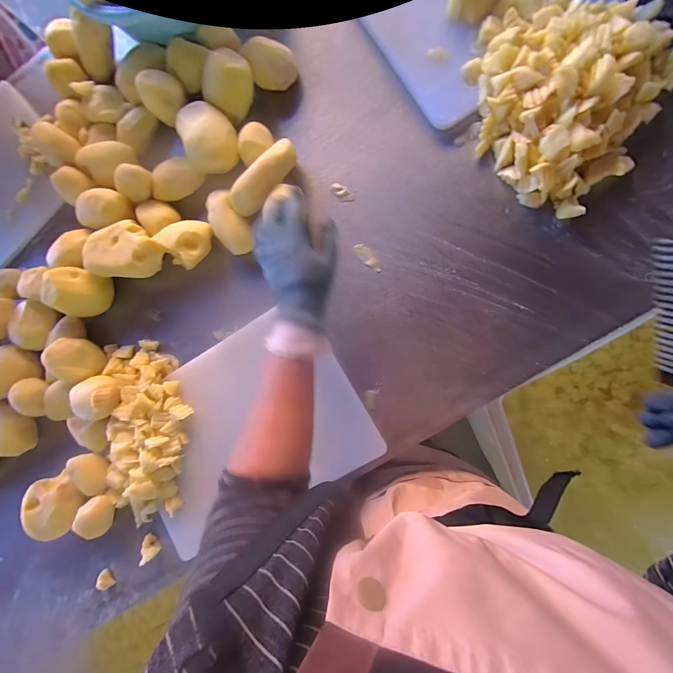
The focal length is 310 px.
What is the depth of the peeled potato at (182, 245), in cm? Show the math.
Edge pixels: (172, 260), (210, 227)
Physical span ≈ 7.6 cm
Span in the image = √((210 − 172)² + (260 − 227)²) = 50 px
Depth = focal length × physical span ÷ span in the image = 310 × 7.6 ÷ 50 = 47.1 cm
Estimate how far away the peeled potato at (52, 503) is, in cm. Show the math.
Edge pixels: (51, 477), (51, 540)
Physical span ≈ 9.8 cm
Span in the image = 540 − 477 = 63 px
Depth = focal length × physical span ÷ span in the image = 310 × 9.8 ÷ 63 = 48.2 cm
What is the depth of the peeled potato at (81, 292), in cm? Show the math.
Edge pixels: (40, 285), (113, 299)
Physical span ≈ 11.3 cm
Span in the image = √((113 − 40)² + (299 − 285)²) = 74 px
Depth = focal length × physical span ÷ span in the image = 310 × 11.3 ÷ 74 = 47.3 cm
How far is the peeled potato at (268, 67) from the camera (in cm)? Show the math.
Edge pixels: (242, 55), (294, 55)
Physical span ≈ 7.6 cm
Span in the image = 294 − 242 = 52 px
Depth = focal length × physical span ÷ span in the image = 310 × 7.6 ÷ 52 = 45.3 cm
